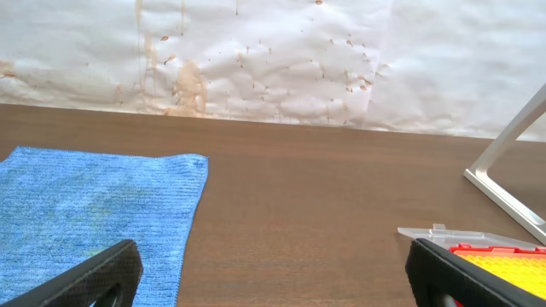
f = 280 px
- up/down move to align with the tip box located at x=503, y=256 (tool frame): Down 122 mm
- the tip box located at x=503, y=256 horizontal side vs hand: Right
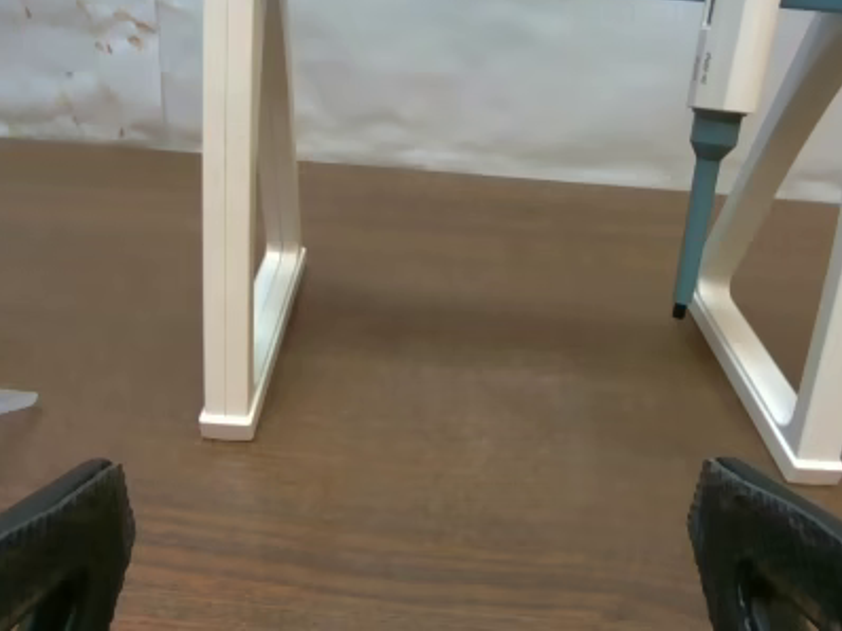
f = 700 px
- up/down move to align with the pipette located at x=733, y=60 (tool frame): Up 15 mm
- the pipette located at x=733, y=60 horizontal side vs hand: Right
